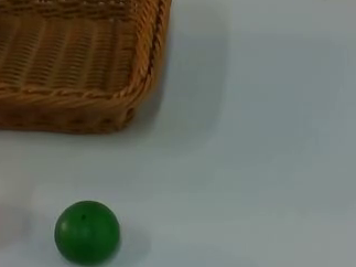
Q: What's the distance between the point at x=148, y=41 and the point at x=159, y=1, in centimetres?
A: 5.2
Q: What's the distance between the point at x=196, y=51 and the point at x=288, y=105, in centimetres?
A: 10.4
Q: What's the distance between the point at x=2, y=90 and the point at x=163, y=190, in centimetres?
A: 13.8
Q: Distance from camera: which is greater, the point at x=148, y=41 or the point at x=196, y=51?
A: point at x=196, y=51
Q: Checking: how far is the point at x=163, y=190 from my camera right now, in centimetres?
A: 49.8
